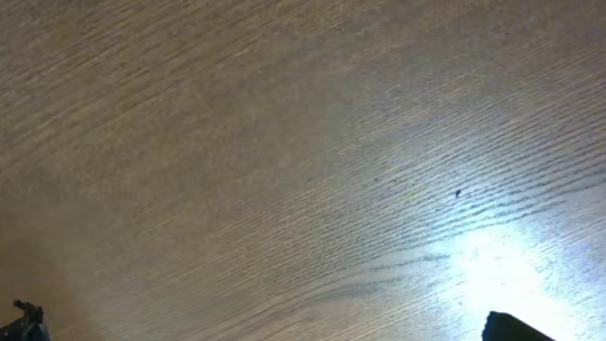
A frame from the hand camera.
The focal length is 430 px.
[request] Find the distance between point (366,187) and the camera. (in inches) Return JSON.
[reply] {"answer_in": 10.1}
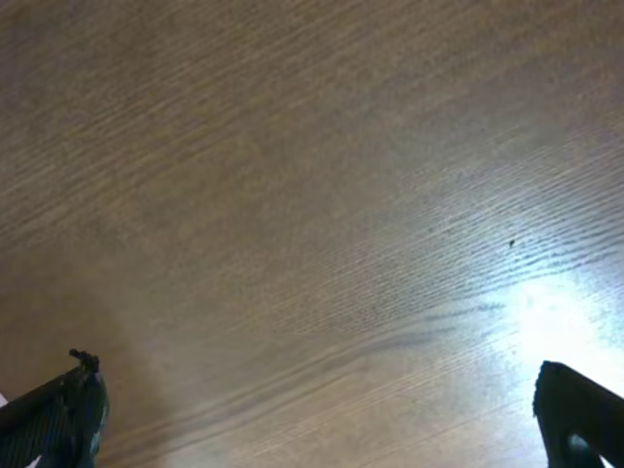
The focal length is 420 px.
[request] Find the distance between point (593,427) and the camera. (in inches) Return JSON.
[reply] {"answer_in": 3.0}
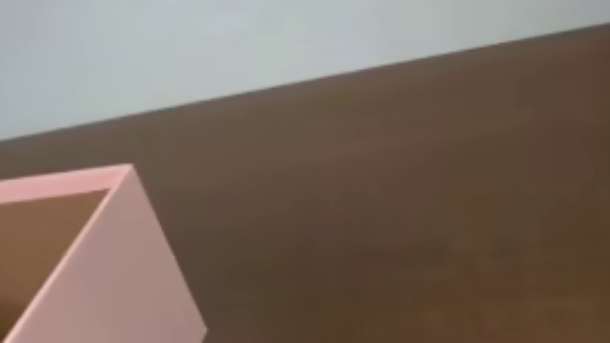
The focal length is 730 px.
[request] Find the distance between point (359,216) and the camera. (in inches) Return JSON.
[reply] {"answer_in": 17.2}
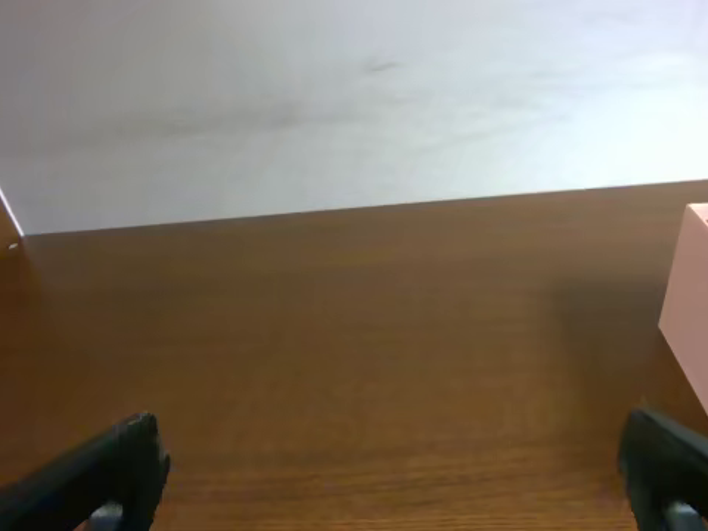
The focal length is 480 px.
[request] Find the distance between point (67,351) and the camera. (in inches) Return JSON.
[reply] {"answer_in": 17.4}
